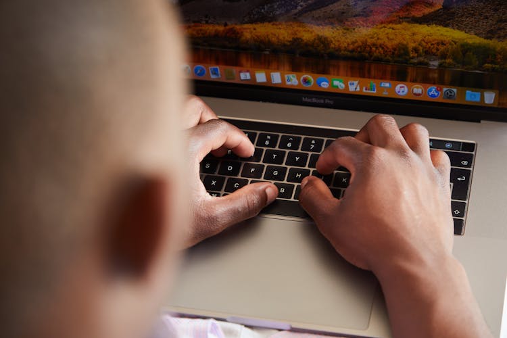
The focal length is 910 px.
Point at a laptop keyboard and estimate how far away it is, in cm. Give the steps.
Pixel: (301, 159)
Opposite edges: (202, 161), (470, 174)
Apparent size = √((470 - 202)² + (174 - 161)²) = 268 px
True size ≈ 22.0 cm
Distance = focal length · true size / apparent size = 910 · 22.0 / 268 = 74.7 cm
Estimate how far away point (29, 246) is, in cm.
40.9
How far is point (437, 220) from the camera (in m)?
0.66
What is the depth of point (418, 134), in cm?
69.8
